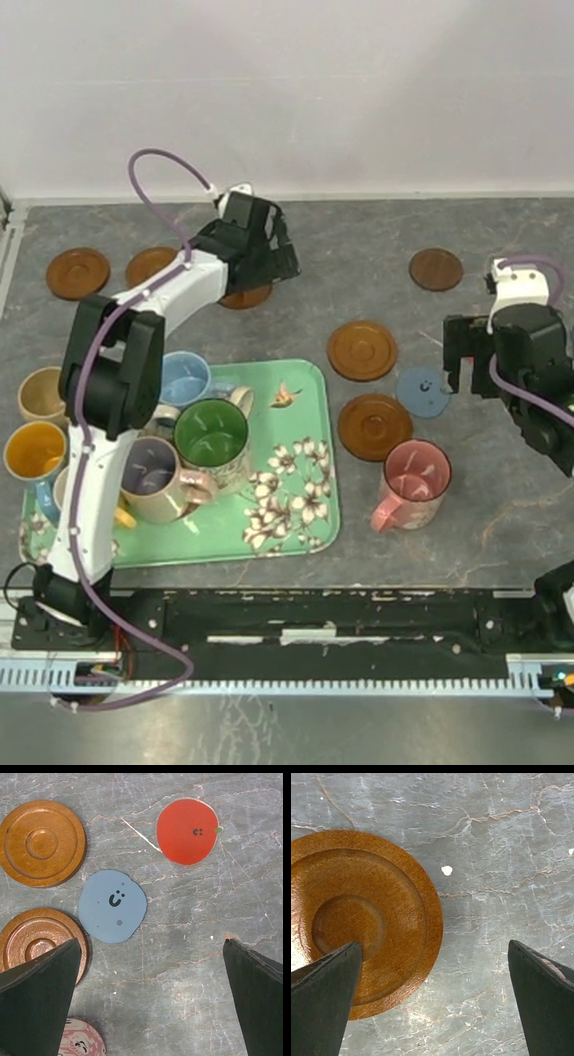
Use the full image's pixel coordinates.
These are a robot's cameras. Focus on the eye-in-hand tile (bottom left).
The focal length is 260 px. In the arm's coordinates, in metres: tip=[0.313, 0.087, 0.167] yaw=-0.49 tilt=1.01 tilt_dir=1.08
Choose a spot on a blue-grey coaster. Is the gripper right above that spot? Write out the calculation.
Blue-grey coaster: at (113, 905)
Going straight down, the gripper lands at: (152, 945)
Offset right in the image ~ -0.047 m
Offset up in the image ~ 0.048 m
Image right, in the arm's axes = (cos(yaw), sin(yaw)) = (cos(-0.49), sin(-0.49)) = (0.882, -0.471)
Image up, in the arm's axes = (-sin(yaw), cos(yaw)) = (0.471, 0.882)
Move = offset right * image right + offset up * image up = -0.047 * (0.882, -0.471) + 0.048 * (0.471, 0.882) = (-0.019, 0.064) m
Target = tip + move = (0.313, 0.087) + (-0.019, 0.064) = (0.294, 0.151) m
Length of the move = sqrt((-0.019)**2 + 0.064**2) = 0.067 m
Lined up (within 0.02 m)? 0.067 >= 0.02, so no
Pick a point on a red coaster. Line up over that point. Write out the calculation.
Red coaster: at (187, 831)
Going straight down, the gripper lands at: (152, 945)
Offset right in the image ~ 0.044 m
Offset up in the image ~ 0.143 m
Image right, in the arm's axes = (cos(yaw), sin(yaw)) = (cos(-0.49), sin(-0.49)) = (0.882, -0.471)
Image up, in the arm's axes = (-sin(yaw), cos(yaw)) = (0.471, 0.882)
Move = offset right * image right + offset up * image up = 0.044 * (0.882, -0.471) + 0.143 * (0.471, 0.882) = (0.106, 0.105) m
Target = tip + move = (0.313, 0.087) + (0.106, 0.105) = (0.419, 0.192) m
Length of the move = sqrt(0.106**2 + 0.105**2) = 0.149 m
Lined up already (within 0.02 m)? 0.149 >= 0.02, so no
